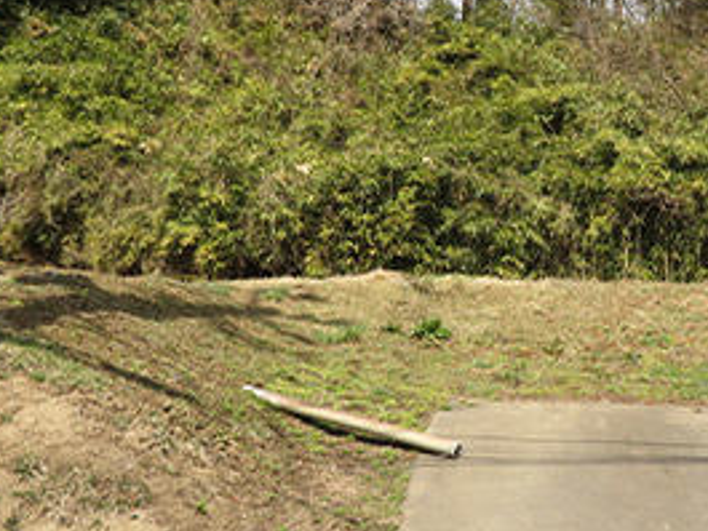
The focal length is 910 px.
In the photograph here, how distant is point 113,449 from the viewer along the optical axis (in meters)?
5.54

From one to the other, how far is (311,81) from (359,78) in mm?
1278

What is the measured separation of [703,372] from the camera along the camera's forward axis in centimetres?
896

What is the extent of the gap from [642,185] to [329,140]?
205 inches

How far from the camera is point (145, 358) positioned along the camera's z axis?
7.16m

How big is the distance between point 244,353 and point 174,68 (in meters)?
11.5

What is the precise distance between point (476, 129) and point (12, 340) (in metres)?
10.0

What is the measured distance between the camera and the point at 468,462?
6.55 m

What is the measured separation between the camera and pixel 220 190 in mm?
14081

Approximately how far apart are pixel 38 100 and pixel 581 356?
445 inches

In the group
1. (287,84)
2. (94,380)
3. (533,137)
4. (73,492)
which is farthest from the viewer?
(287,84)

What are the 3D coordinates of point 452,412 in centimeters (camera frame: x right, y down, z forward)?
(87, 127, 784)

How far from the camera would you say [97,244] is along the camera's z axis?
1436 cm

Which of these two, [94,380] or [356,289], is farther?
[356,289]

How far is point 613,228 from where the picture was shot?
45.3 feet

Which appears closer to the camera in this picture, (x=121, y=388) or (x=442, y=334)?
(x=121, y=388)

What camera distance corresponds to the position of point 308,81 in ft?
57.9

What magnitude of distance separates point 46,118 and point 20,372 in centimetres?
1096

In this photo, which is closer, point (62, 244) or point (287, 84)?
point (62, 244)

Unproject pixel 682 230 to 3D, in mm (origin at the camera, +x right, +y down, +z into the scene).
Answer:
(5160, -544, 13681)

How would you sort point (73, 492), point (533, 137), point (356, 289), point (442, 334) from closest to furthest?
point (73, 492), point (442, 334), point (356, 289), point (533, 137)

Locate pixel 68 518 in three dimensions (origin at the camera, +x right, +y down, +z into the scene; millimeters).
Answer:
(-1444, 1310, 5057)

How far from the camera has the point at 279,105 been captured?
644 inches
